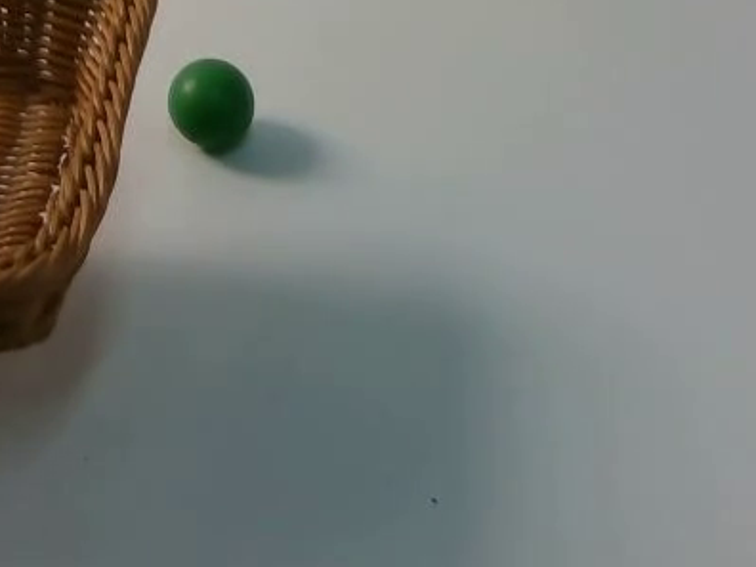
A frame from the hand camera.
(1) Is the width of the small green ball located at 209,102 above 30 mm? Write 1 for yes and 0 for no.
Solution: 1
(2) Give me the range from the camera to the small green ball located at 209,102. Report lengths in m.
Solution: 0.568 m
